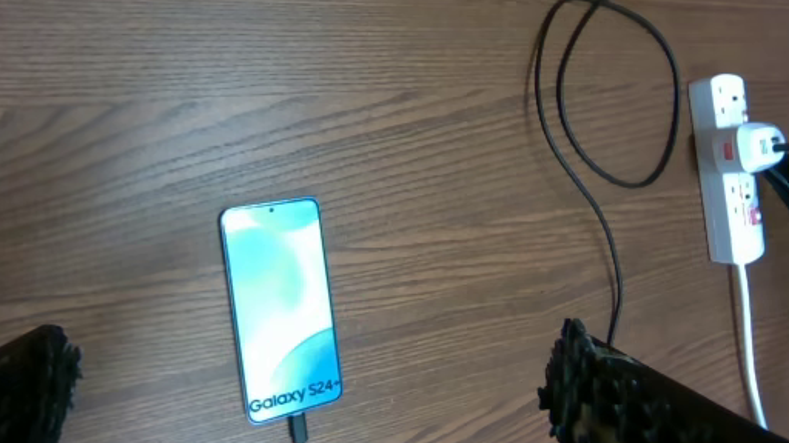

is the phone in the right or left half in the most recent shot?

Left.

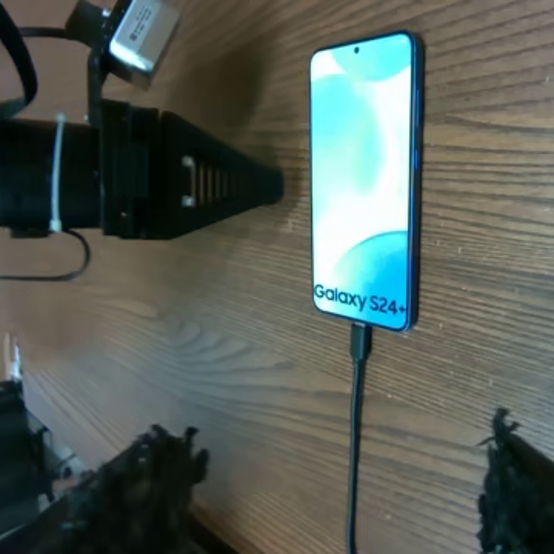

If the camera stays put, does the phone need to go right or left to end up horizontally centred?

Left.

